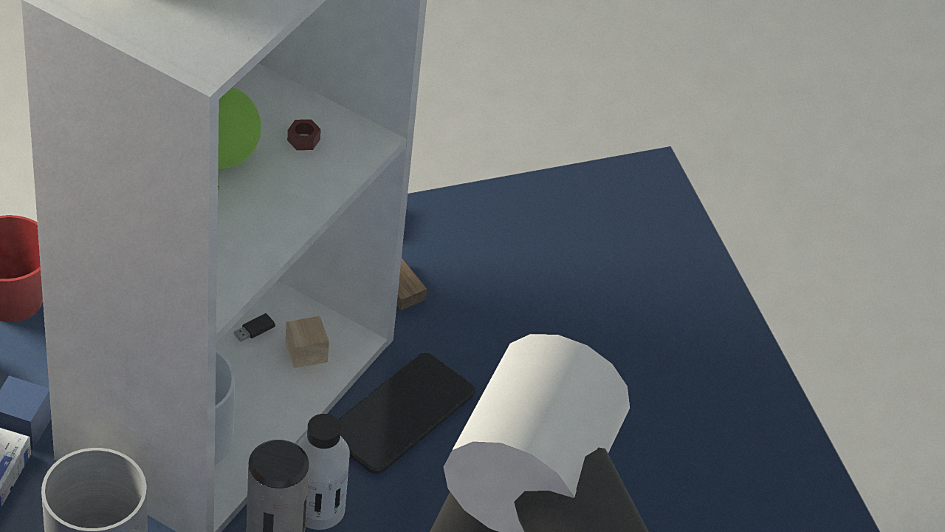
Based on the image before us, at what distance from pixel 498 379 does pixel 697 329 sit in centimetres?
74.7

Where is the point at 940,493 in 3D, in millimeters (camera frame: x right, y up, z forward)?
(621, -302, 3057)

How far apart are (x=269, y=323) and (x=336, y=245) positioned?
0.110 metres

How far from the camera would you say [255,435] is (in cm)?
218.8

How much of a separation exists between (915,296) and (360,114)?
142.2 cm

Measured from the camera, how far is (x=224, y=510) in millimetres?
2127

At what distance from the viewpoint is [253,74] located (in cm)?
211.7

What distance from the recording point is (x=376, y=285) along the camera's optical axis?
7.345 ft

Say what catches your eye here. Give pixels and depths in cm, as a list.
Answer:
- USB stick (255, 327): 226.8 cm
- phone (403, 411): 222.8 cm

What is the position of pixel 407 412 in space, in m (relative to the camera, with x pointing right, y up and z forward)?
(-0.063, -0.142, 2.228)

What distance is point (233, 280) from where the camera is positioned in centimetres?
194.5

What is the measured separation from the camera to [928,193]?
11.282 ft

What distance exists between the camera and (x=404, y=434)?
2.210m

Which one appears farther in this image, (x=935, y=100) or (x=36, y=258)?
(x=935, y=100)

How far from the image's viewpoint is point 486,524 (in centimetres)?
163.7

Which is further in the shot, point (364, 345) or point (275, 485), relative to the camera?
point (364, 345)

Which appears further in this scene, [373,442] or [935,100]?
[935,100]

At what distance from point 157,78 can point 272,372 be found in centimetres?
58.6
